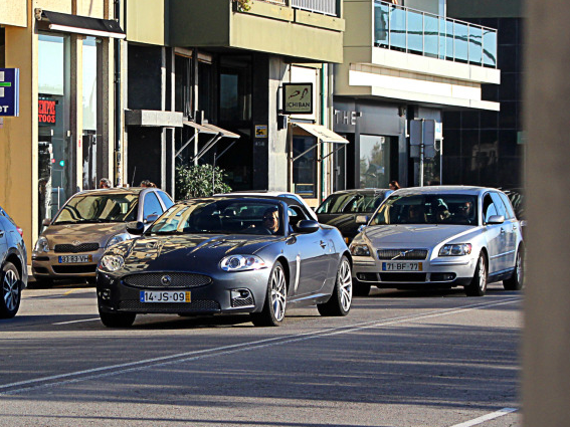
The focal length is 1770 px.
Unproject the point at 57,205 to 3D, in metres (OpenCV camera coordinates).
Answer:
(-4.93, -0.18, 38.28)

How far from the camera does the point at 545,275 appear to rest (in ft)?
7.89

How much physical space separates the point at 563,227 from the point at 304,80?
46851 mm

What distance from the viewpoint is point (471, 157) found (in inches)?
3121

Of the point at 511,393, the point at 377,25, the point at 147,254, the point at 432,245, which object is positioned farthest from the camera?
the point at 377,25

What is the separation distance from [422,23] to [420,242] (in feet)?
108

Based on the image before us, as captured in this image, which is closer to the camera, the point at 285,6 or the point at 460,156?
the point at 285,6

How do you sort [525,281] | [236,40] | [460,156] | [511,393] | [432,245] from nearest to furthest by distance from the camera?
[525,281]
[511,393]
[432,245]
[236,40]
[460,156]

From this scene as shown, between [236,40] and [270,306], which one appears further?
[236,40]

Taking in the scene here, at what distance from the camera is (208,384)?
13.6 metres

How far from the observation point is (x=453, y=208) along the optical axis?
2687 cm

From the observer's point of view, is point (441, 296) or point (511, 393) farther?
point (441, 296)

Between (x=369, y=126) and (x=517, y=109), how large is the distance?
22.1 m

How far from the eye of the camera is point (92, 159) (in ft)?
129

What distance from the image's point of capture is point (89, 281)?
29780mm

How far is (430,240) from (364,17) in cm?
2813

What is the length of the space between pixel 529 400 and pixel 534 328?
0.10 m

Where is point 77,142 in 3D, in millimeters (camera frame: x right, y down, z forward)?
(-4506, -1558, 38470)

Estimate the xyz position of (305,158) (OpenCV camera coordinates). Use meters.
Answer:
(0.57, -1.57, 50.68)

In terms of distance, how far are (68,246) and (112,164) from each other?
11.7 m

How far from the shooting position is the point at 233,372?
1453 centimetres

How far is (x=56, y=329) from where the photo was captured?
19395 millimetres

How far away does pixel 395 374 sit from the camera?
14.7m
